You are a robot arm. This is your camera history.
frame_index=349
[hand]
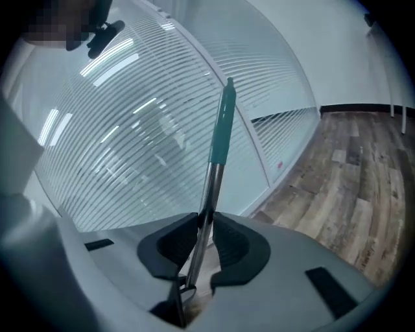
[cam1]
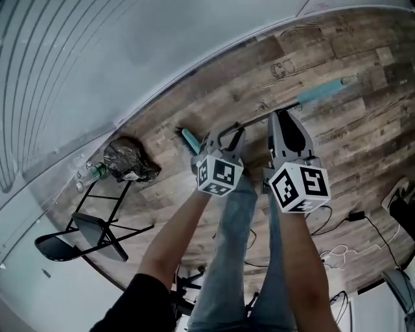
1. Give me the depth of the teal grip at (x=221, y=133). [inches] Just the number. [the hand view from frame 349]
3.9
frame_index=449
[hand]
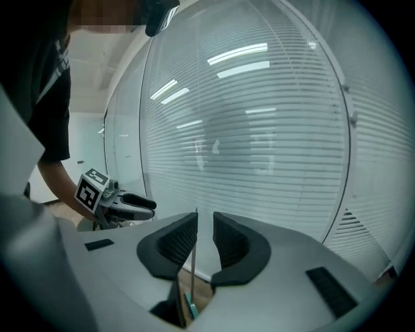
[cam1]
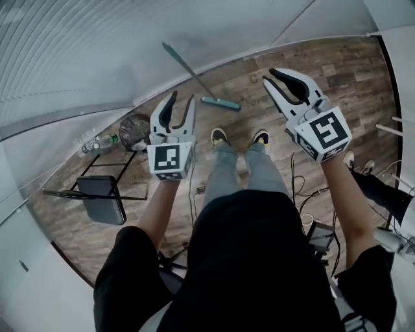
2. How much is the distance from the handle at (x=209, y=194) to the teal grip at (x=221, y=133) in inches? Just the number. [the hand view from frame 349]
2.6
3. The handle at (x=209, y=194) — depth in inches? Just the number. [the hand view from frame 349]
4.0
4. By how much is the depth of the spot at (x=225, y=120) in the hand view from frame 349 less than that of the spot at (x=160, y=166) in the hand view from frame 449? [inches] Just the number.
19.0
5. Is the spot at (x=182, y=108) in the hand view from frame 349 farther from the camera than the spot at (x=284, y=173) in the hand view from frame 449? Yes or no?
yes
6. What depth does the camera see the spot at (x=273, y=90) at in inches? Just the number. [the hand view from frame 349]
16.0
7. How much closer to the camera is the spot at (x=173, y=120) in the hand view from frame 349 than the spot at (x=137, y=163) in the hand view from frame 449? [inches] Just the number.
15.5
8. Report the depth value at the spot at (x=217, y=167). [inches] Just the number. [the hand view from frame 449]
14.9
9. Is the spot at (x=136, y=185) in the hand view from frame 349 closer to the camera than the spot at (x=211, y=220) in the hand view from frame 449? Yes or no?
yes
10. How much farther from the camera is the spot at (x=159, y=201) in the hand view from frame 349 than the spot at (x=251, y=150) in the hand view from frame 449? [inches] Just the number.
1.9
